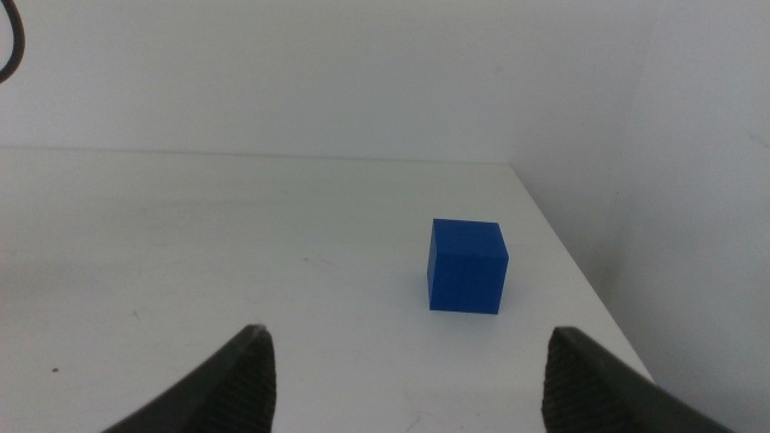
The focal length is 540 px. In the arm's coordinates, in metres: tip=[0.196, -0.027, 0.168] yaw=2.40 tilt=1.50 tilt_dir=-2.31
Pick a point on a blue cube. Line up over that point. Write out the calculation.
Blue cube: pixel (466, 265)
Spot straight below the gripper: below the image
Gap right in the image ≈ 0.055 m
Gap up in the image ≈ 0.230 m
Image right, in the arm's axes = (cos(yaw), sin(yaw)) = (cos(2.40), sin(2.40)) = (-0.737, 0.675)
Image up, in the arm's axes = (-sin(yaw), cos(yaw)) = (-0.675, -0.737)
Move = gap right * image right + gap up * image up = 0.055 * (-0.737, 0.675) + 0.230 * (-0.675, -0.737) = (-0.196, -0.132) m
Target = tip + move = (0.196, -0.027) + (-0.196, -0.132) = (0.000, -0.159) m
Length of the move = sqrt((-0.196)^2 + (-0.132)^2) = 0.236 m
Lined up before the move (within 0.02 m)? 0.236 >= 0.02, so no
